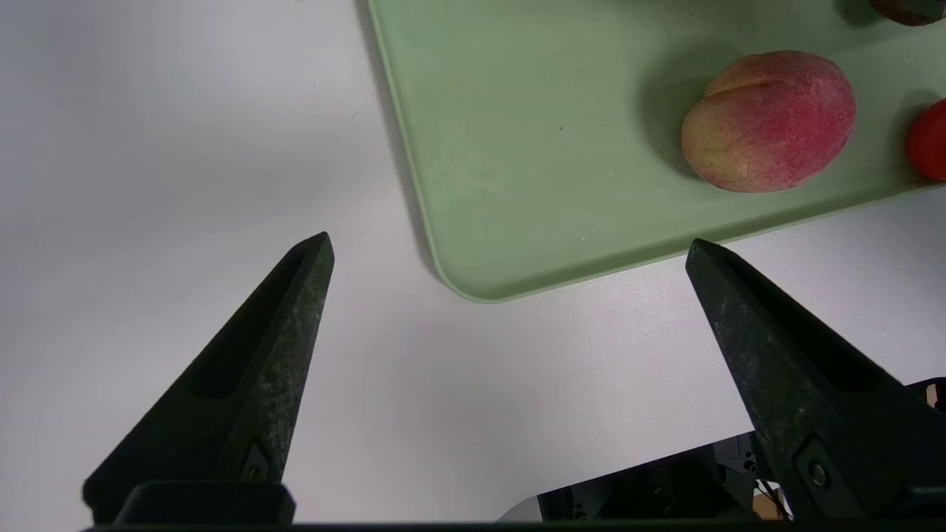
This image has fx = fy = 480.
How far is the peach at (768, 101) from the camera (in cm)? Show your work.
Actual size ≈ 6.6 cm
Opposite edges: (768, 53), (768, 191)
Size in pixels = 191 - 53 = 138 px
Depth = focal length · actual size / size in pixels = 480 · 6.6 / 138 = 23.0 cm
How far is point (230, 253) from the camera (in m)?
0.264
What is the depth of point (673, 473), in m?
0.420
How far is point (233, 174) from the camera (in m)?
0.257
